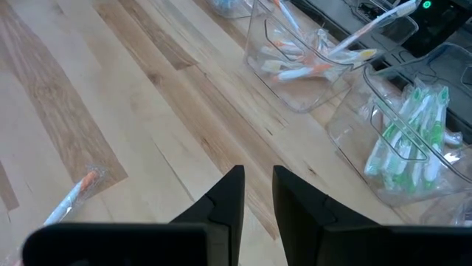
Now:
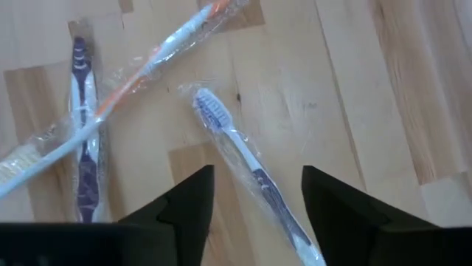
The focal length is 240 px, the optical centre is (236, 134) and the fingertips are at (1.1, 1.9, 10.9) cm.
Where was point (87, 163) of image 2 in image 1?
out of view
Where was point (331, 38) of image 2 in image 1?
[177, 168]
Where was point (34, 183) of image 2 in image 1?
out of view
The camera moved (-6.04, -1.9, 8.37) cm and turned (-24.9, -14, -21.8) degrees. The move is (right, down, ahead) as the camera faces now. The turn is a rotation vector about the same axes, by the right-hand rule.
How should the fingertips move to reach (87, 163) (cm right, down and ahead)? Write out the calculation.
Match in image 1: out of view, so can't triangulate
Estimated depth ≈ 14.5 cm
Right of the camera = (x − centre x) × depth ÷ focal length = (87 − 236) × 14.5 ÷ 240 = -9.0 cm
Down from the camera = (y − centre y) × depth ÷ focal length = (163 − 134) × 14.5 ÷ 240 = 1.8 cm
Offset = (right, down, depth) − fingertips = (-9.0, 1.8, 14.5) − (1.1, 1.9, 10.9) = (-10.1, -0.1, 3.6) cm
Between the fingers? no
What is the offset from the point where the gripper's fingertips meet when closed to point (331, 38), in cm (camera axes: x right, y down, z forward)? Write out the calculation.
Match in image 1: (177, 168)
Lens distortion: small
With the camera's turn undone = (177, 168) rotated by (24.9, 14, 21.8) degrees = (247, 50)
Parallax in x = 247 − 331 = -84 px
Pixels from centre = 247 − 236 = 11 px
Depth = (focal length × move right − pixels from centre × move ahead) ÷ parallax = (240 × (-6.04) − 11 × 8.37) ÷ (-84) = (-1449.6 − 92.07) ÷ (-84) = -1541.67 ÷ (-84) = 18.4 cm
Right of the camera = (x − centre x) × depth ÷ focal length = (331 − 236) × 18.4 ÷ 240 = 7.3 cm
Down from the camera = (y − centre y) × depth ÷ focal length = (38 − 134) × 18.4 ÷ 240 = -7.4 cm
Offset = (right, down, depth) − fingertips = (7.3, -7.4, 18.4) − (1.1, 1.9, 10.9) = (6.2, -9.3, 7.5) cm
Between the fingers? no
